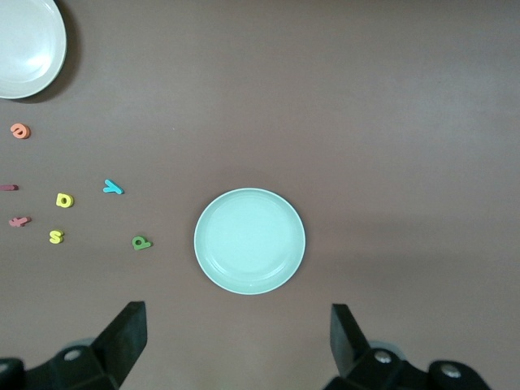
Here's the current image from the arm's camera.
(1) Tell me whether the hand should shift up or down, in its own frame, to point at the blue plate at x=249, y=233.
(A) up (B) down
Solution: B
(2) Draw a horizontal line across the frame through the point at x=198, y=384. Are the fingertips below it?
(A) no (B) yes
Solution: A
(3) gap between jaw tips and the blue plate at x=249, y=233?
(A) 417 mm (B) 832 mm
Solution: A
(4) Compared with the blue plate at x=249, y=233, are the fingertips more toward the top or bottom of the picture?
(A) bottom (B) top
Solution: A
